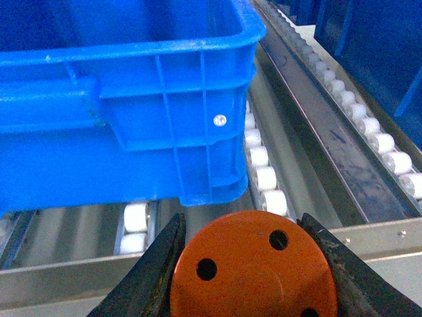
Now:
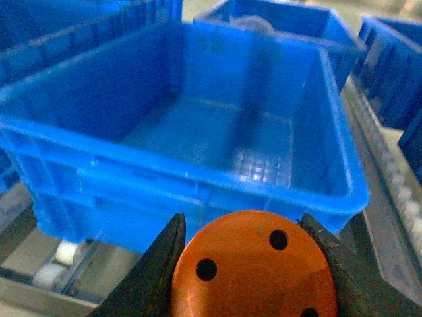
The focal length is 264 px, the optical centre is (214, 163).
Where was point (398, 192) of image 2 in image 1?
[323, 77]
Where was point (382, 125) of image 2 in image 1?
[297, 25]
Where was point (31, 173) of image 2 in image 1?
out of view
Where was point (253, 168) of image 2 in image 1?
hidden
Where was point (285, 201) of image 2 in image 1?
[174, 53]
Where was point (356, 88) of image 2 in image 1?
[265, 0]
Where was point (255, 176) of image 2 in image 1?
hidden
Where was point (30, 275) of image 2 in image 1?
out of view
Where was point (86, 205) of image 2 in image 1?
out of view
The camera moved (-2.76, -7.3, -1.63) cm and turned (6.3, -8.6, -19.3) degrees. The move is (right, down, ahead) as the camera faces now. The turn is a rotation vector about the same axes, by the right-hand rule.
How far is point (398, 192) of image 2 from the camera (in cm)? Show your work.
In image 1: (323, 77)
Lens distortion: small
Corrected for the turn = (323, 77) rotated by (-6.3, 8.6, 19.3) degrees = (389, 151)
Shift in y = 151 - 192 = -41 px
Pixels from centre = 151 - 163 = -12 px
Depth = (focal length · move down - pixels from centre · move ahead) / shift = (264 · (-7.3) - (-12) · (-1.63)) / (-41) = (-1927.2 - 19.56) / (-41) = -1946.76 / (-41) = 47.5 cm
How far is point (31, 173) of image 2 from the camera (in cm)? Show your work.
In image 1: out of view, so can't triangulate
Depth by eye ≈ 24.1 cm
